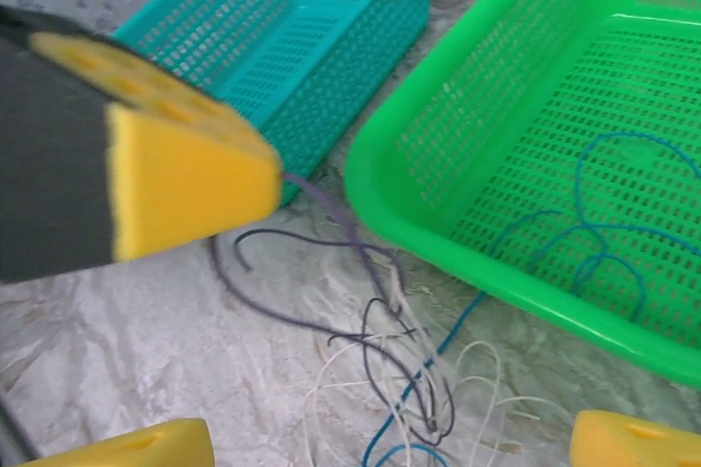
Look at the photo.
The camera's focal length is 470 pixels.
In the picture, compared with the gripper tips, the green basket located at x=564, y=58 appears higher.
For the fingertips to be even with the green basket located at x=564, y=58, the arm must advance 37.8 centimetres.
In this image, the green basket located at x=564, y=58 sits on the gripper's right.
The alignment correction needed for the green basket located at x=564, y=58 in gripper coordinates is 15.9 centimetres to the right and 5.8 centimetres up.
